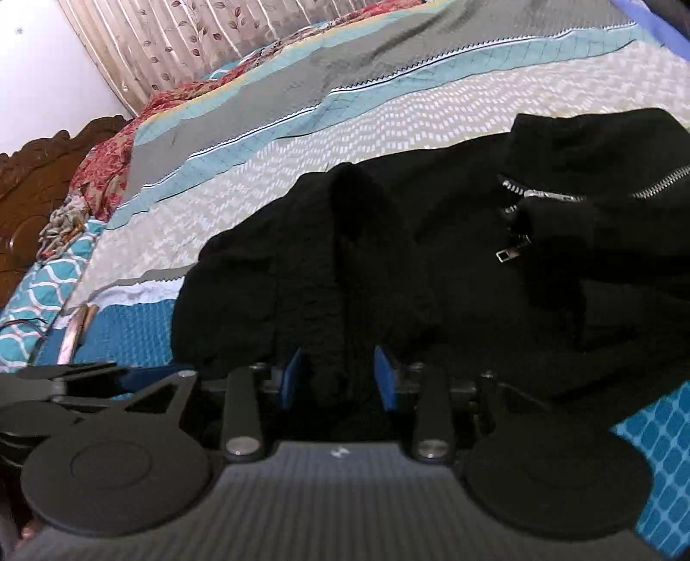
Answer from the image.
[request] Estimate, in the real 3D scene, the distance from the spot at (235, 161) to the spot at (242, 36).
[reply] Approximately 36.7 inches
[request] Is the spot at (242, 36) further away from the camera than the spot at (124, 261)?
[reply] Yes
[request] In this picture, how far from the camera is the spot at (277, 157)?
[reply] Approximately 17.7 inches
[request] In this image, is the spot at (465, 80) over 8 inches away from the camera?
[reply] Yes
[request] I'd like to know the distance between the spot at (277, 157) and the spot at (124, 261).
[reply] Approximately 12.7 inches
